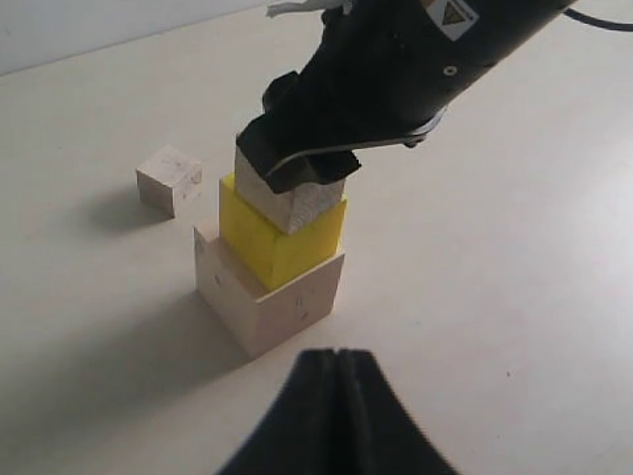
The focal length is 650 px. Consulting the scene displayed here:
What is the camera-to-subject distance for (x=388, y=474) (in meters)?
0.077

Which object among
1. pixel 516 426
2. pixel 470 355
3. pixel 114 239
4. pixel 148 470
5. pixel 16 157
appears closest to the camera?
pixel 148 470

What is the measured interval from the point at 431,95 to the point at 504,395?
278mm

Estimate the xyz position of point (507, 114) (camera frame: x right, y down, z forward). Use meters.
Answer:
(0.214, -0.138, 0.721)

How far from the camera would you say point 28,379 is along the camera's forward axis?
0.467m

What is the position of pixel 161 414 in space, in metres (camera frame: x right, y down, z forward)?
(-0.107, 0.123, 0.459)

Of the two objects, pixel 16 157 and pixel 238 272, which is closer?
pixel 238 272

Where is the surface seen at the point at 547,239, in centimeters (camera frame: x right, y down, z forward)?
(21.6, 0.2, 60.3)

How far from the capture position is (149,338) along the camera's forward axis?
49.6cm

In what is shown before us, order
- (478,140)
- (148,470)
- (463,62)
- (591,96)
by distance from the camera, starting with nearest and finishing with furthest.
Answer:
1. (463,62)
2. (148,470)
3. (478,140)
4. (591,96)

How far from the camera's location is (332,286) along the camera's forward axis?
0.492 m

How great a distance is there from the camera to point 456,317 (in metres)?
0.535

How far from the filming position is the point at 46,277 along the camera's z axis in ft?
1.712

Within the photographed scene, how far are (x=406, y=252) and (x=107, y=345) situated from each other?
259mm

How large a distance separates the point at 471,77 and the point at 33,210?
0.412m

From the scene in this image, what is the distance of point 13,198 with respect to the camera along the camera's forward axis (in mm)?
570

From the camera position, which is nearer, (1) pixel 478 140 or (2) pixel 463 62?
(2) pixel 463 62

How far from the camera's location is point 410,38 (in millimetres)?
287

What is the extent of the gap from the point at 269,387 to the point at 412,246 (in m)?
0.188

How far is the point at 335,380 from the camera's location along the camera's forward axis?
102 mm

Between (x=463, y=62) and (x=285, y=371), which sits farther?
(x=285, y=371)

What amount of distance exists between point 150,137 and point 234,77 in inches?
5.09

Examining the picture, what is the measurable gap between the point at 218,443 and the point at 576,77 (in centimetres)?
60.7
